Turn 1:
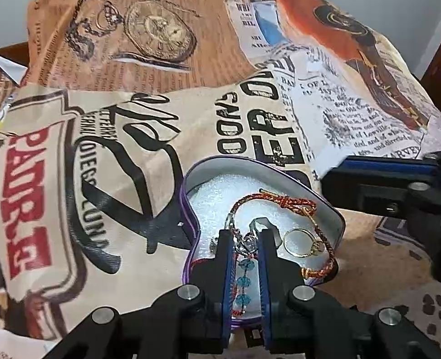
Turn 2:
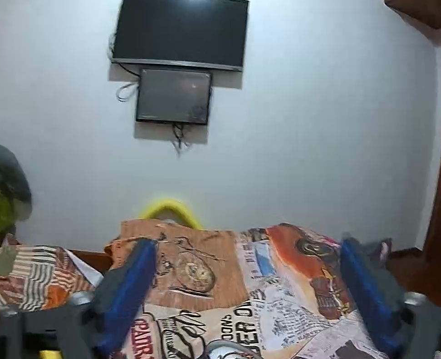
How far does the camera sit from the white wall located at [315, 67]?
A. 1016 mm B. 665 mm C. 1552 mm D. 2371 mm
C.
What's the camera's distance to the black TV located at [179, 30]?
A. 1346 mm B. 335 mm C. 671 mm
A.
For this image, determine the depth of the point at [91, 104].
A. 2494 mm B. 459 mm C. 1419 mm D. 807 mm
C.
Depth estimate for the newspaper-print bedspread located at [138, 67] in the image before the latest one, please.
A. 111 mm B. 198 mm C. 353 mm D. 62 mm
C.
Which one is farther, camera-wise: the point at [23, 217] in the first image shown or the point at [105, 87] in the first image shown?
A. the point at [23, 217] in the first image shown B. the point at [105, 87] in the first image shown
B.
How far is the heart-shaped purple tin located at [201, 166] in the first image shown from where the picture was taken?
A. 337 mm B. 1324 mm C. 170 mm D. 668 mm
C.
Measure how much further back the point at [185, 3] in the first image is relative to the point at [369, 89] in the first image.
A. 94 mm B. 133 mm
B.
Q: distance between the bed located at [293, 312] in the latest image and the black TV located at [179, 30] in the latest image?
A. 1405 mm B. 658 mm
A.
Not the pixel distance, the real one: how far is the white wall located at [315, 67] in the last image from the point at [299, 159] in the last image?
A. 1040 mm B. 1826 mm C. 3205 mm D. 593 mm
D.
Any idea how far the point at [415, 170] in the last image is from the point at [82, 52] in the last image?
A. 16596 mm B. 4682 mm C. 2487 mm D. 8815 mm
C.
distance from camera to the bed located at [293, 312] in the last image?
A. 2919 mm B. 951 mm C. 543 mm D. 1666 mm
C.
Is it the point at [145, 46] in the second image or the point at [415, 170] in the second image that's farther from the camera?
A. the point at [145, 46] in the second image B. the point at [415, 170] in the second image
B.
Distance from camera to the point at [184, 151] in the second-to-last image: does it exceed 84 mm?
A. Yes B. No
A.
